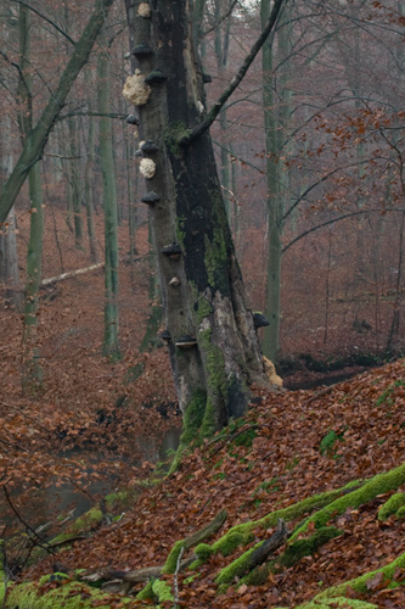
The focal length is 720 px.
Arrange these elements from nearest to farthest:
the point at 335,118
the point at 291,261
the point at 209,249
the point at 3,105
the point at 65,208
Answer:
1. the point at 209,249
2. the point at 3,105
3. the point at 335,118
4. the point at 291,261
5. the point at 65,208

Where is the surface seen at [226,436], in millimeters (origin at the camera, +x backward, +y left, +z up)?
(-8079, -272, -1452)

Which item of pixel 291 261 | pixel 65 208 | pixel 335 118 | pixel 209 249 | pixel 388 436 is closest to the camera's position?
pixel 388 436

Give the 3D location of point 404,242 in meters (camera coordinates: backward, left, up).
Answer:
(-22.68, -6.41, 1.95)

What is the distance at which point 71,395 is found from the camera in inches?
546

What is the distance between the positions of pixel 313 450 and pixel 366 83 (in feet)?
53.6

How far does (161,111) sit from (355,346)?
12792 millimetres

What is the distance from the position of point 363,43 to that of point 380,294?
29.6 ft

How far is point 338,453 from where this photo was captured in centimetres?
657

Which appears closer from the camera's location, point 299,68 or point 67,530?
point 67,530

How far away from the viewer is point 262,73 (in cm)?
1591

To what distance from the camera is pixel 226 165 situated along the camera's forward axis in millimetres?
24445

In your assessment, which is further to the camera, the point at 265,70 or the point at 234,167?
the point at 234,167

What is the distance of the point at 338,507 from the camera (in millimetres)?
5316

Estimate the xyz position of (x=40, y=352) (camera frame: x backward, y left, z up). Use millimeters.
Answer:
(-14973, 3288, -968)

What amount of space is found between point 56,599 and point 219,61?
19.2m

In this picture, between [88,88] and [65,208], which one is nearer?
[88,88]

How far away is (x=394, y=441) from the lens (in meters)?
6.21

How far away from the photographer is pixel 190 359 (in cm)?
869

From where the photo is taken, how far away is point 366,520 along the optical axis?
16.4ft

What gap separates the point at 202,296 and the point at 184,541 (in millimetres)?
3046

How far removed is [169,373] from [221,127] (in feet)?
25.7

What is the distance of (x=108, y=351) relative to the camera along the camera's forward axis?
56.7ft
